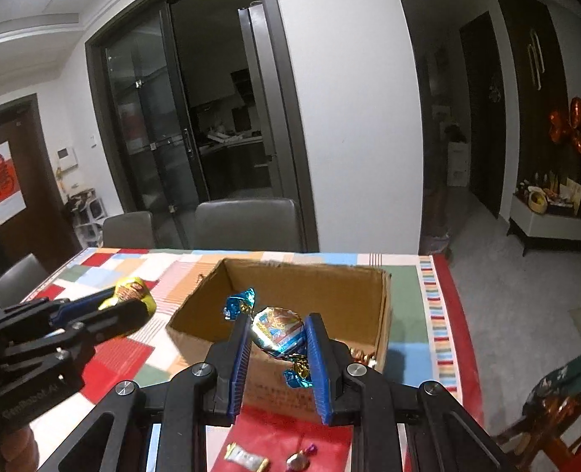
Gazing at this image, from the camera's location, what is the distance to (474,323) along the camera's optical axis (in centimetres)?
110.4

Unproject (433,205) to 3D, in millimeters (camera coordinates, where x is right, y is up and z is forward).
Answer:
(1014, 224, 1642)

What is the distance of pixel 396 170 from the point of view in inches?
46.93

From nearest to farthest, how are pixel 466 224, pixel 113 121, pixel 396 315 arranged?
1. pixel 396 315
2. pixel 113 121
3. pixel 466 224

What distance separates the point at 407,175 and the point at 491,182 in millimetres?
1817

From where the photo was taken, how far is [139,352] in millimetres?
402

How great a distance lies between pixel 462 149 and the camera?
8.552ft

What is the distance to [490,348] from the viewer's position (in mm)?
932

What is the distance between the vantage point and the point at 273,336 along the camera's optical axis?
110mm

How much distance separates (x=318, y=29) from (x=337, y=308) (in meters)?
1.24

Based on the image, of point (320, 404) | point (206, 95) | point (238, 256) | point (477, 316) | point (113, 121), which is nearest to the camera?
point (320, 404)

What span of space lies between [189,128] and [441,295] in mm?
1599

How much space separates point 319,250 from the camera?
1.55 m

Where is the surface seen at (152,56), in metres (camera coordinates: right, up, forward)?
(-0.900, 1.234, 1.257)

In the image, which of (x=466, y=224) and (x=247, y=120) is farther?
(x=247, y=120)

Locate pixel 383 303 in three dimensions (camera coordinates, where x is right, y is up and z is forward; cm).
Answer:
(10.6, -7.5, 27.4)

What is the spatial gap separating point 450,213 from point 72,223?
3623mm

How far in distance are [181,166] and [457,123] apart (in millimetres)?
3312

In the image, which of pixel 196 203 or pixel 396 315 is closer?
pixel 396 315

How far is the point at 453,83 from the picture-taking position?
2.45 meters

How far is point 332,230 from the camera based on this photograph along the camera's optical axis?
1462 millimetres

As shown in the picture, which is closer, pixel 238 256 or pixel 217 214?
pixel 238 256

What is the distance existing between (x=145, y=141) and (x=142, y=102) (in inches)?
11.90
